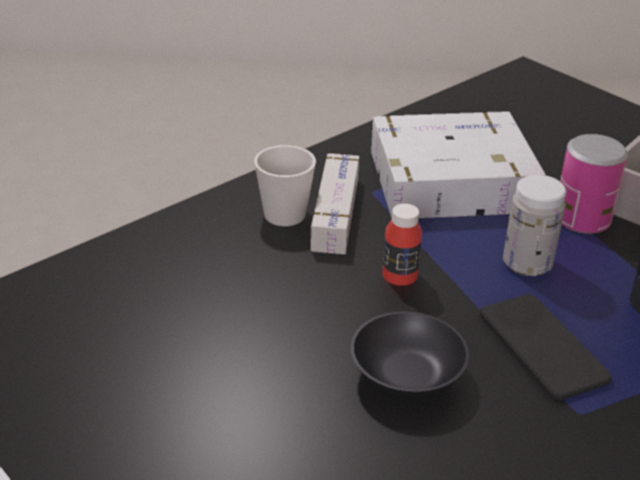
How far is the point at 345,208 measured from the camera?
1208 mm

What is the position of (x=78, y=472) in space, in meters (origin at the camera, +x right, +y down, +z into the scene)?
(-0.228, 0.219, 0.905)

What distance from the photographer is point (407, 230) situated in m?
1.107

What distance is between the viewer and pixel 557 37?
11.386 ft

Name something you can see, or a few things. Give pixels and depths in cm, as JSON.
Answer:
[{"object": "bottle", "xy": [402, 246], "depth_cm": 111.4}, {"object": "phone", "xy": [545, 347], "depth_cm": 105.0}]

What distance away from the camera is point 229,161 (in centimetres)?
300.9

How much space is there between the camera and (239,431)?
95.1cm

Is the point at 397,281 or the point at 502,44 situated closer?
the point at 397,281

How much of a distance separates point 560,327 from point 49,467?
1.853ft

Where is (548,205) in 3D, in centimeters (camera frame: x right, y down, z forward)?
(26.3, -4.0, 110.2)

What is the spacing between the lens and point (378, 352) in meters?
1.039

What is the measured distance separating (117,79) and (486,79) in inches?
83.87

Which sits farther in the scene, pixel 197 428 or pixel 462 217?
pixel 462 217

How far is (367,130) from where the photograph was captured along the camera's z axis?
145.2 cm

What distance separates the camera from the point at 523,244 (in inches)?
44.77

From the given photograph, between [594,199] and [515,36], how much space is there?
2.402 meters

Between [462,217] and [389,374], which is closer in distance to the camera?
[389,374]

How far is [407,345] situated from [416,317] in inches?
1.27
